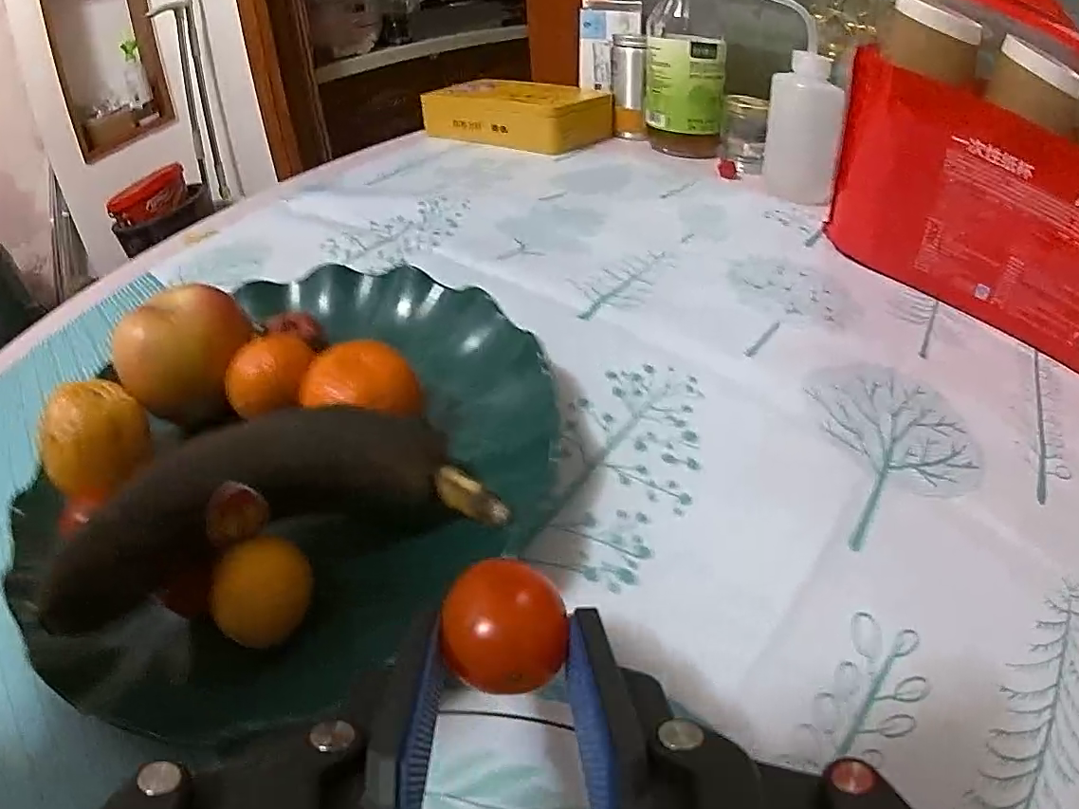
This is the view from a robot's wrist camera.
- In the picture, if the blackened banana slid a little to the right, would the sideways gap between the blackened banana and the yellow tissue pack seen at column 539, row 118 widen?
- No
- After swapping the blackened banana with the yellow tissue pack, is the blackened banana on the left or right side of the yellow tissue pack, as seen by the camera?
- Right
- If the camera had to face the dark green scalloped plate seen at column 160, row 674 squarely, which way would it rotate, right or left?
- Left
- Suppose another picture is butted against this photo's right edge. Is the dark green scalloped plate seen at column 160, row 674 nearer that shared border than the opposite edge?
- No
